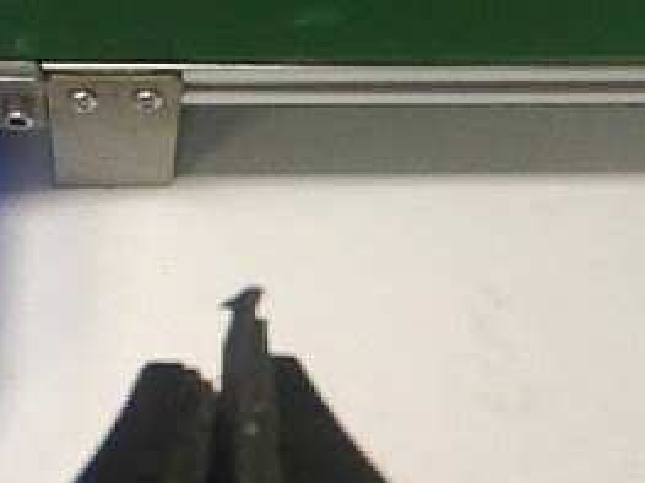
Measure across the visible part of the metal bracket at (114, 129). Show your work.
Real size ≈ 3.3 cm
Edges: (50, 129), (177, 129)
Size in the image = 177 - 50 = 127 px
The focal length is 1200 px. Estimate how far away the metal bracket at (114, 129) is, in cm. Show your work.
Depth = focal length × real size / size in the image = 1200 × 3.3 / 127 = 31.2 cm
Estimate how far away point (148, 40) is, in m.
0.290
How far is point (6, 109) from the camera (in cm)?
29.3
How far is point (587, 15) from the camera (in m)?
0.302
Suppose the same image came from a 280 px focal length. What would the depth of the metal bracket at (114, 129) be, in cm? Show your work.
Depth = focal length × real size / size in the image = 280 × 3.3 / 127 = 7.3 cm
